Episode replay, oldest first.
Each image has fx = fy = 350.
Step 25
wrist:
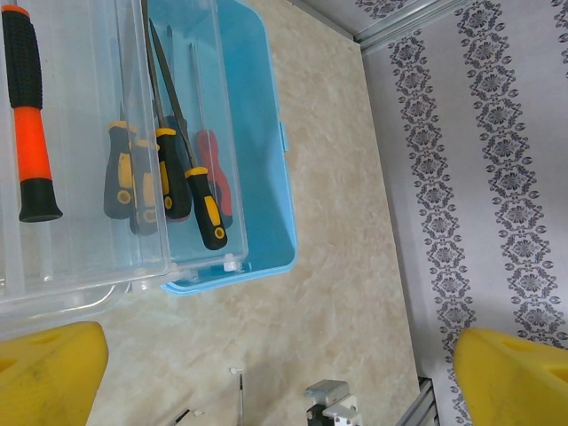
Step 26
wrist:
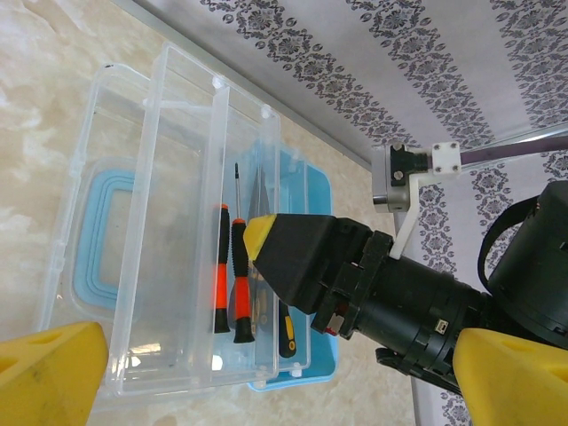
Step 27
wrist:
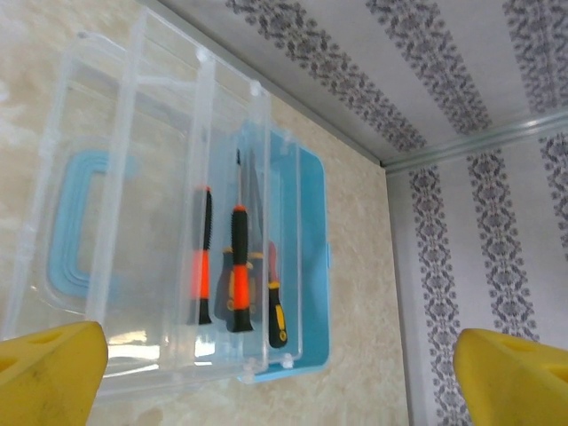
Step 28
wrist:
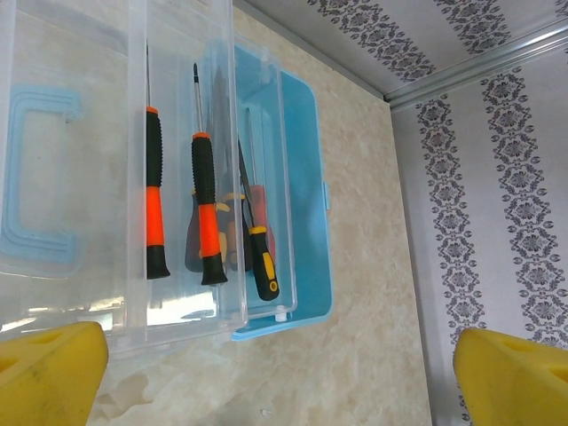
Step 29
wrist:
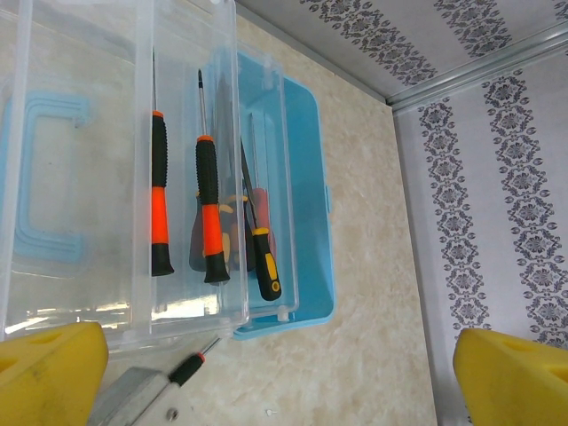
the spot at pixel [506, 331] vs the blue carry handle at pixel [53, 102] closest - The blue carry handle at pixel [53, 102]
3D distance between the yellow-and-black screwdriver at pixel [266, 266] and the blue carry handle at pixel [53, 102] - 8in
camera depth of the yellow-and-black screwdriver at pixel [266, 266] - 11in
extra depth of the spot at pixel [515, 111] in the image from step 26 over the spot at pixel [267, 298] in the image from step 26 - 14in
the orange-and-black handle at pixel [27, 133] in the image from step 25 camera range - 6in
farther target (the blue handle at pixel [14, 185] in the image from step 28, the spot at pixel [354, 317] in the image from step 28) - The spot at pixel [354, 317] in the image from step 28
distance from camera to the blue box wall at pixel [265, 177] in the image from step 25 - 14in
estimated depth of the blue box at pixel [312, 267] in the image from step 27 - 18in
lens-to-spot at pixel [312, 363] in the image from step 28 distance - 17in
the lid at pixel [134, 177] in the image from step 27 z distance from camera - 13in
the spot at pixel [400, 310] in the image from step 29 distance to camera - 25in
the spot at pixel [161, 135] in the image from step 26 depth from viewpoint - 15in
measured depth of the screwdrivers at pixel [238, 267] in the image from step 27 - 10in
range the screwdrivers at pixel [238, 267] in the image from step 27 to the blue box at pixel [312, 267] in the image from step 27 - 8in
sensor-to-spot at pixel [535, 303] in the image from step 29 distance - 24in
